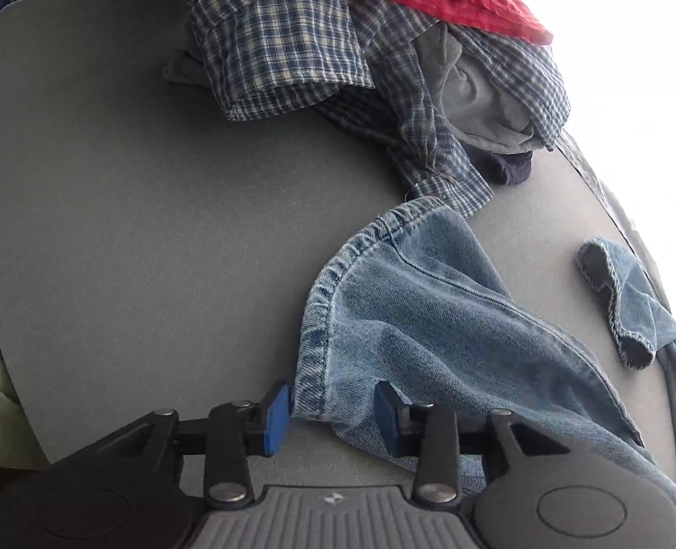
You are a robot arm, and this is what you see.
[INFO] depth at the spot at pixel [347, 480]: 7 in.
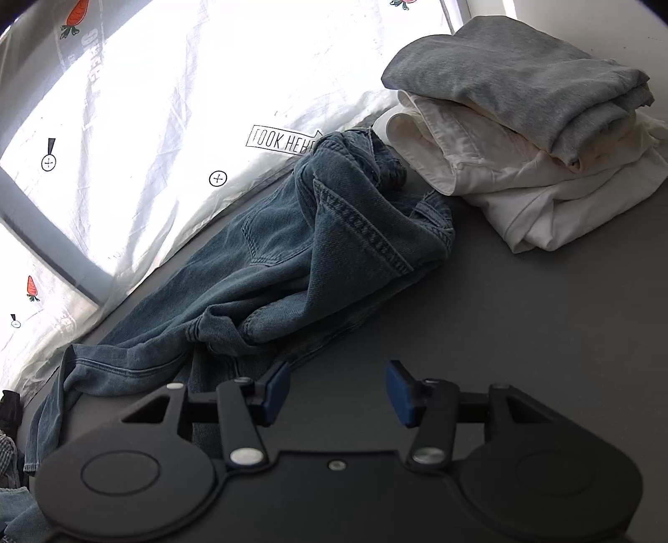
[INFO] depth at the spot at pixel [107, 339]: 15 in.
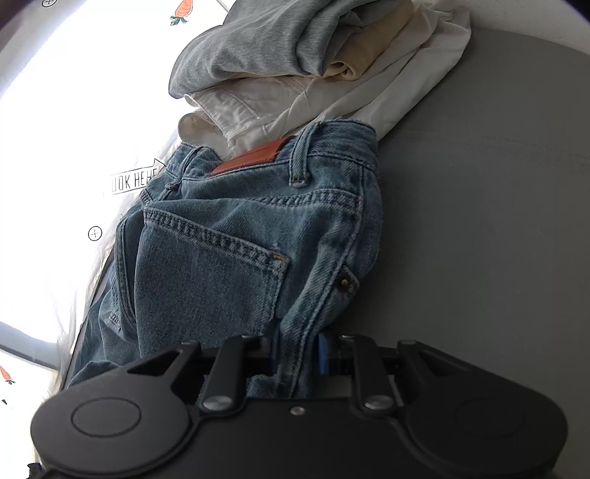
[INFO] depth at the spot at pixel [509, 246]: 5 in.
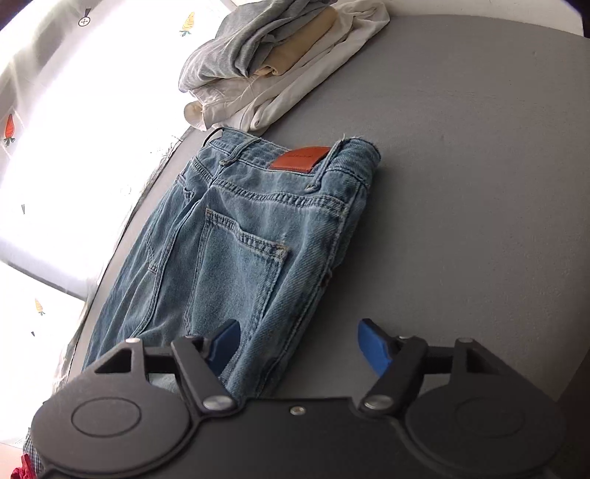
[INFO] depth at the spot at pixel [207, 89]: 16 in.
